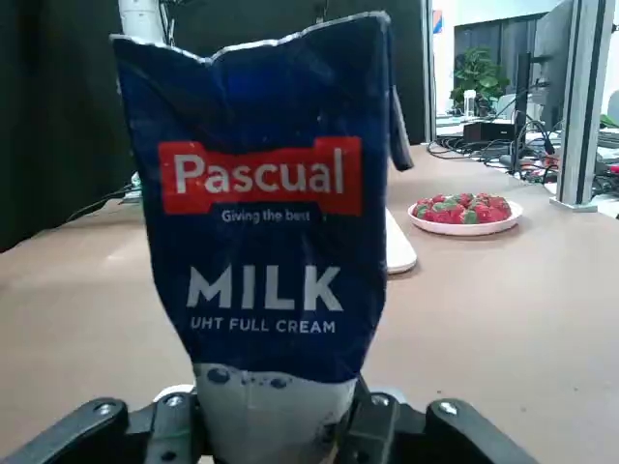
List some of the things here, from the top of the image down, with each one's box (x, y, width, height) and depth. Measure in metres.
- metal post: [551, 0, 64, 212], 0.579 m
- black box: [463, 122, 53, 21], 1.318 m
- red strawberry: [454, 193, 20, 15], 0.675 m
- red strawberry: [488, 196, 23, 22], 0.627 m
- plate: [408, 200, 115, 36], 0.568 m
- red strawberry: [473, 204, 18, 19], 0.598 m
- red strawberry: [448, 204, 18, 20], 0.616 m
- red strawberry: [414, 205, 21, 16], 0.635 m
- red strawberry: [487, 207, 19, 15], 0.587 m
- white tray: [385, 209, 32, 66], 0.507 m
- red strawberry: [433, 210, 19, 14], 0.610 m

